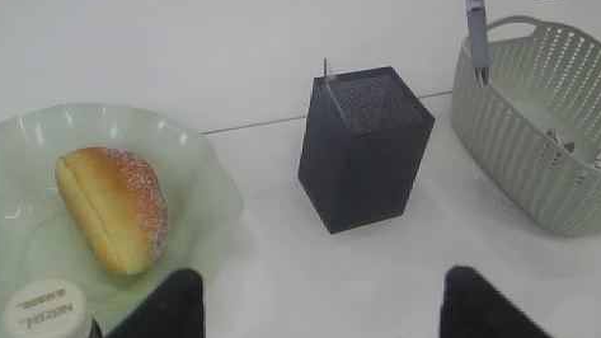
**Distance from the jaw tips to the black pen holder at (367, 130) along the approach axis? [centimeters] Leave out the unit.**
31.8

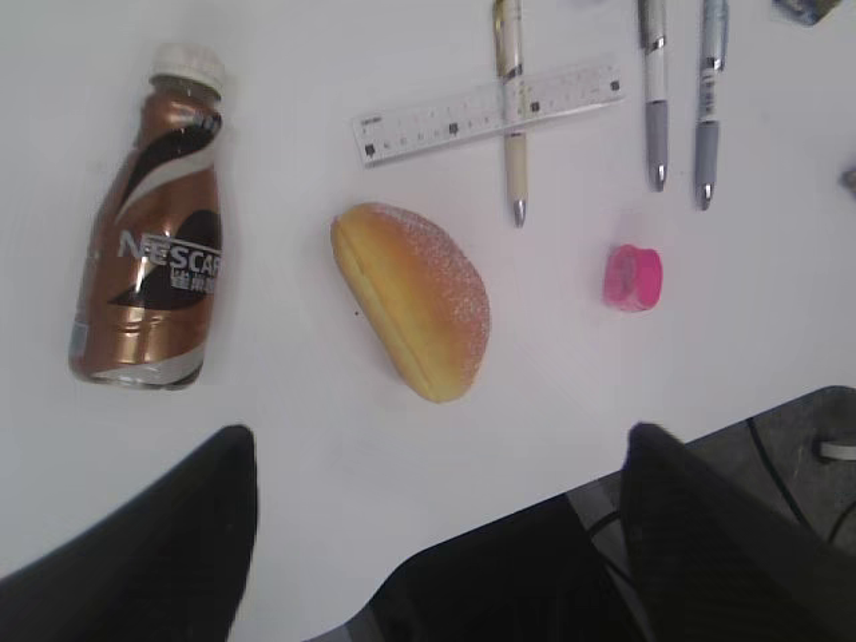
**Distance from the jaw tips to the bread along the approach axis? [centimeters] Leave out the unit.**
20.2

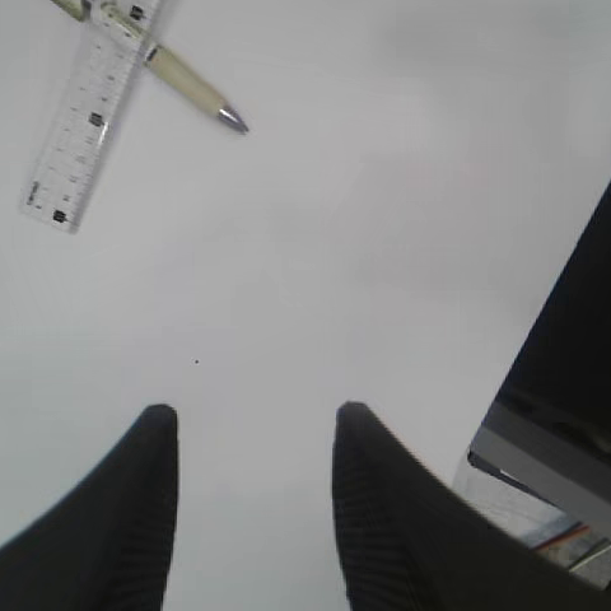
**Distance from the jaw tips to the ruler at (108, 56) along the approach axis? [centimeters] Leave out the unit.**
19.9

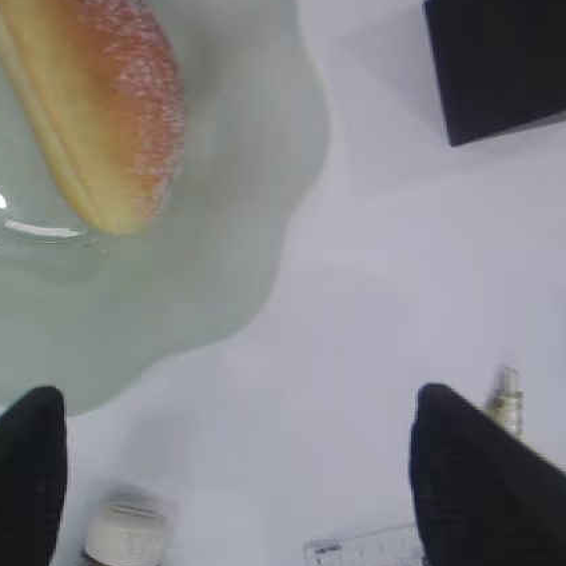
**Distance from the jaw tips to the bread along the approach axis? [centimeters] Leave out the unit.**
13.8

